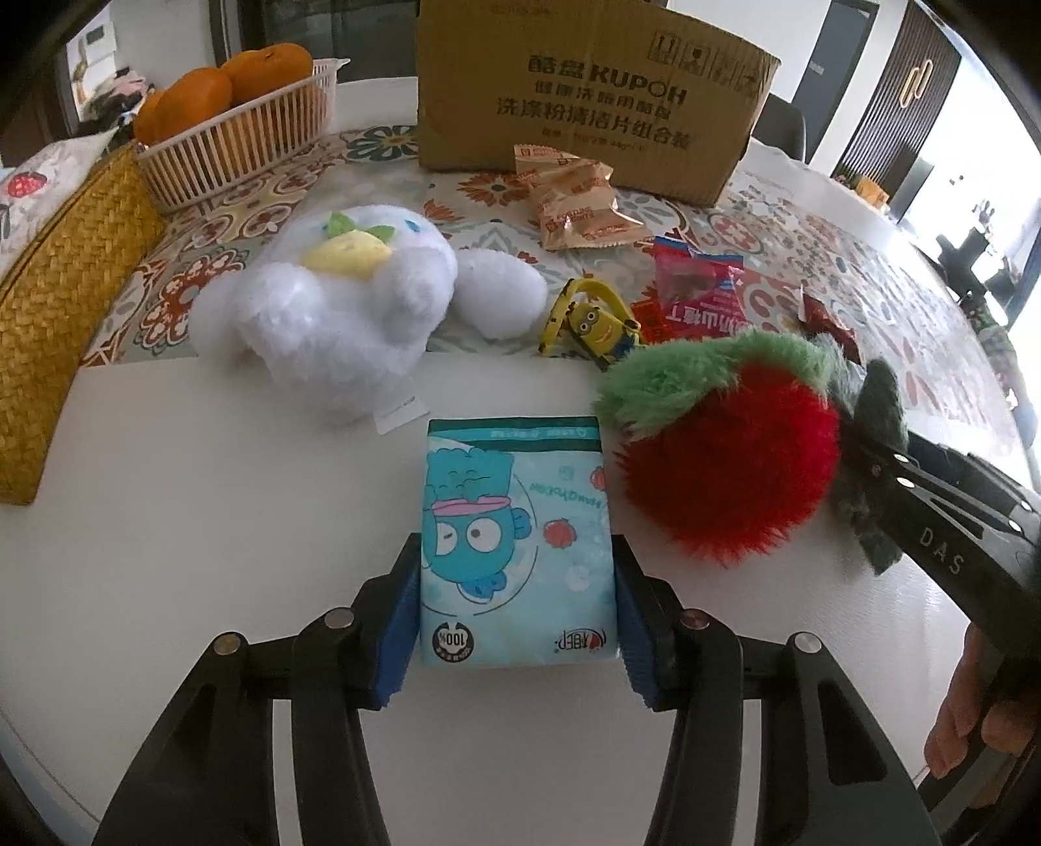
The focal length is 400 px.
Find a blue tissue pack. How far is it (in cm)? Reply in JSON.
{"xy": [514, 547], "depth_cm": 9.9}
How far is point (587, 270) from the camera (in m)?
0.194
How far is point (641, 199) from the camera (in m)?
0.244
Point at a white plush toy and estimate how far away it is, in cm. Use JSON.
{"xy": [339, 306], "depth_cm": 9.5}
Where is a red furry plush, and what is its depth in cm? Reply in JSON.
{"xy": [729, 456], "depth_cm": 9.3}
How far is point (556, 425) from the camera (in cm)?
11.5
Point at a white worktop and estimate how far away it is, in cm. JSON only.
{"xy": [196, 521], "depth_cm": 11.6}
